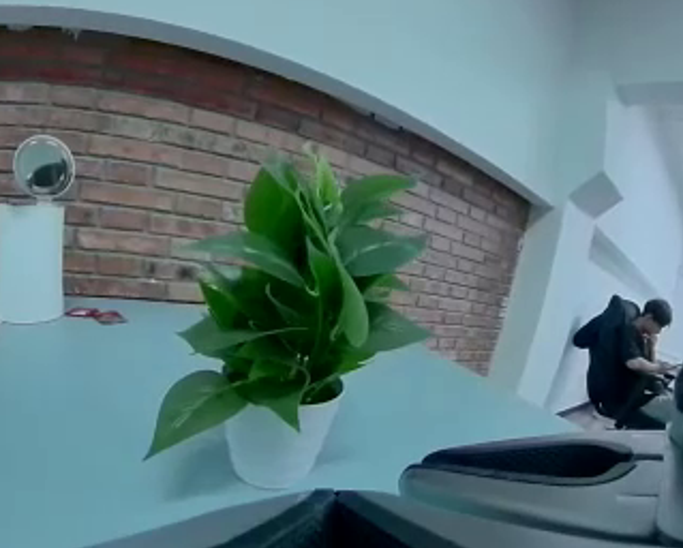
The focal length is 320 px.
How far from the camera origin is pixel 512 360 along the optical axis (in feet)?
4.869

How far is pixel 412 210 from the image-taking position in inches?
45.60

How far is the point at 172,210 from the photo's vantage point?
0.769 meters

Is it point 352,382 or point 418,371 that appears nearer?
point 352,382

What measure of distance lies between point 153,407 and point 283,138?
2.598 feet

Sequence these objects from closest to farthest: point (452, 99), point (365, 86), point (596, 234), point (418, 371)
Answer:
point (418, 371) → point (365, 86) → point (452, 99) → point (596, 234)

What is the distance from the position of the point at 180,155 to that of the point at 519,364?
5.360 feet

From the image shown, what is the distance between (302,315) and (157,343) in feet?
1.365

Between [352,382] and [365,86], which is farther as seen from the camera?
[365,86]

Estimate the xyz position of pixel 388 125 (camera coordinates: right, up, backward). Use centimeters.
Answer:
(15.6, 49.7, -105.9)

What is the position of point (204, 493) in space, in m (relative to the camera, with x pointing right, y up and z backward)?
(-0.109, -0.170, -0.204)

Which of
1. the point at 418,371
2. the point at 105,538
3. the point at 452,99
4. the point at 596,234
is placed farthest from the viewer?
the point at 596,234

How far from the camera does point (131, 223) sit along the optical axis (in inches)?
28.38

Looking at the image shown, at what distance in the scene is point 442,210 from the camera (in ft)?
4.045

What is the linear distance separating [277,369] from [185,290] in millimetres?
713

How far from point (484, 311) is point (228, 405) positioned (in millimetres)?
1506

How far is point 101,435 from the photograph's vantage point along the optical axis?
0.235 meters

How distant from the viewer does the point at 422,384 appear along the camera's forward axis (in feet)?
1.823

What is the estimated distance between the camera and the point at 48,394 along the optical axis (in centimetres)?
26.5

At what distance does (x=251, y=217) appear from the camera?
21.9 cm

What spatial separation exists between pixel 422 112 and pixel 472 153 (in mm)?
269

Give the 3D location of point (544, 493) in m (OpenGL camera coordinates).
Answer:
(0.064, -0.064, -0.075)

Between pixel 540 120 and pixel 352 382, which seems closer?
pixel 352 382
